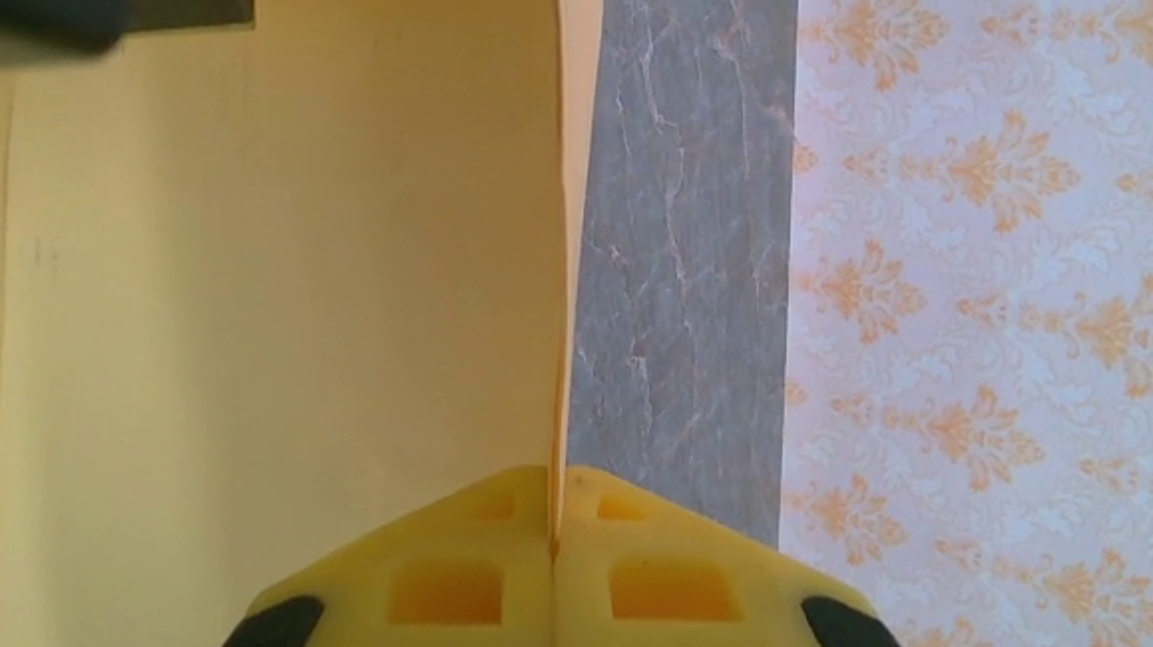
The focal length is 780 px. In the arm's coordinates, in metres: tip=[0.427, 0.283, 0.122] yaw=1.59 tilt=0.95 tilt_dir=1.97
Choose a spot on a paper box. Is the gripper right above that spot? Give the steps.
Paper box: at (295, 261)
Going straight down, the gripper lands at: (193, 359)
Error right in the image ≈ 0.016 m
Error up in the image ≈ 0.018 m
Image right, in the arm's axes = (cos(yaw), sin(yaw)) = (cos(1.59), sin(1.59)) = (-0.019, 1.000)
Image up, in the arm's axes = (-sin(yaw), cos(yaw)) = (-1.000, -0.019)
Move = error right * image right + error up * image up = 0.016 * (-0.019, 1.000) + 0.018 * (-1.000, -0.019) = (-0.018, 0.016) m
New position = tip + move = (0.427, 0.283) + (-0.018, 0.016) = (0.409, 0.299) m
Distance to move = sqrt((-0.018)^2 + 0.016^2) = 0.024 m
Lined up (within 0.02 m)? 0.024 >= 0.02, so no
